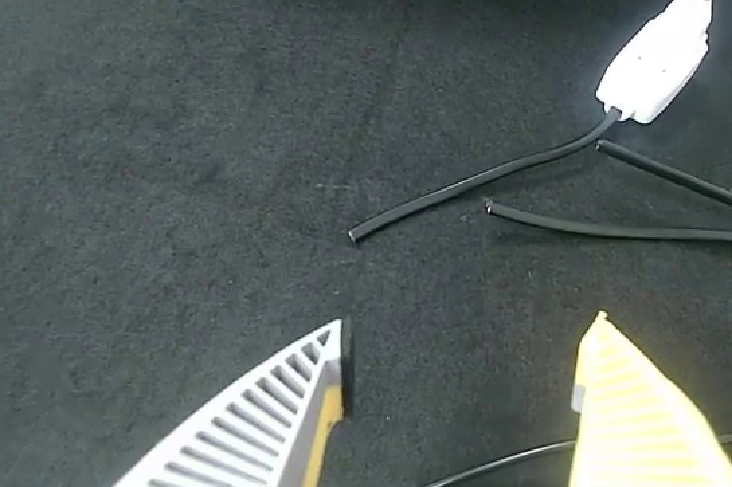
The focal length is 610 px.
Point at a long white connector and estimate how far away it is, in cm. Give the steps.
Pixel: (664, 55)
Endpoints: (649, 21), (699, 65)
Span in pixels = √((699 - 649)² + (65 - 21)²) = 67 px
Physical span ≈ 2.8 cm
Depth = focal length × physical span / span in pixels = 610 × 2.8 / 67 = 25.5 cm
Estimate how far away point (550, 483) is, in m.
0.191
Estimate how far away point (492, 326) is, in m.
0.217
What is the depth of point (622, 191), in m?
0.250
